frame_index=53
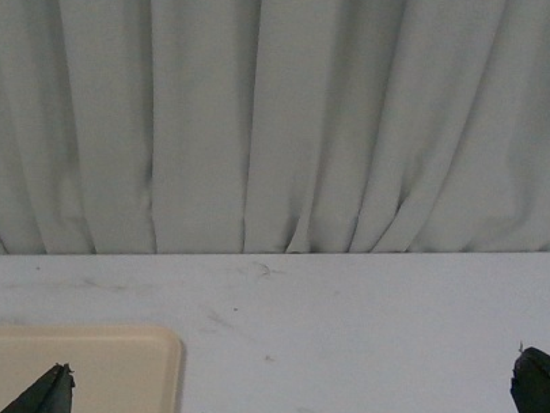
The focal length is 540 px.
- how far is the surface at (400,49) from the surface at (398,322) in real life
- 25.5 centimetres
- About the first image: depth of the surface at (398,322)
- 53.3 centimetres
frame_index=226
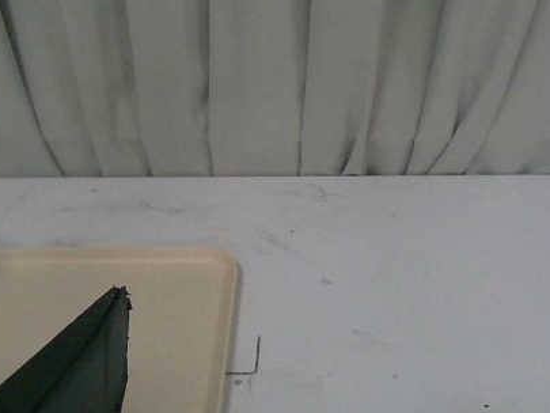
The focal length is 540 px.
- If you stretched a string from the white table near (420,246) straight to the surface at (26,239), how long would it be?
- 39.1 centimetres
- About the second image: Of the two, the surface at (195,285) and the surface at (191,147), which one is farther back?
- the surface at (191,147)
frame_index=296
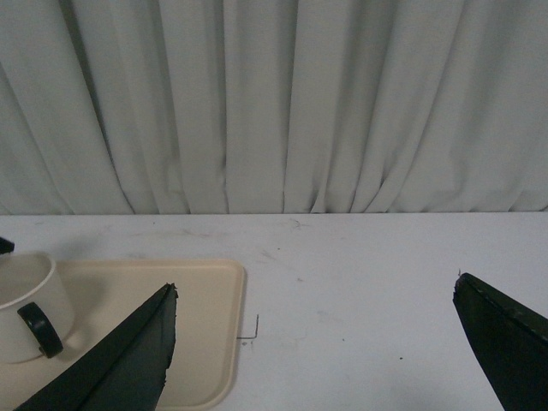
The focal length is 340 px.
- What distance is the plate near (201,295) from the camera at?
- 45.4 centimetres
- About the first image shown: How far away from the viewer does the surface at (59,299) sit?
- 53.8 centimetres
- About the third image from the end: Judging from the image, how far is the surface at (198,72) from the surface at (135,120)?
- 7.8 centimetres
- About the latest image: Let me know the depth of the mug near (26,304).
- 33.8 centimetres
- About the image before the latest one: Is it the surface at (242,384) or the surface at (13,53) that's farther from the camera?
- the surface at (13,53)
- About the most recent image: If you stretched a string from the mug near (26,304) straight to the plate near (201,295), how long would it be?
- 19.1 centimetres
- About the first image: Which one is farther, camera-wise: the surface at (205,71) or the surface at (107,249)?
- the surface at (107,249)
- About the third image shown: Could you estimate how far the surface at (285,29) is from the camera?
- 44.9 centimetres
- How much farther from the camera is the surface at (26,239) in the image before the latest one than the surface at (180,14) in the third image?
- 12.3 centimetres
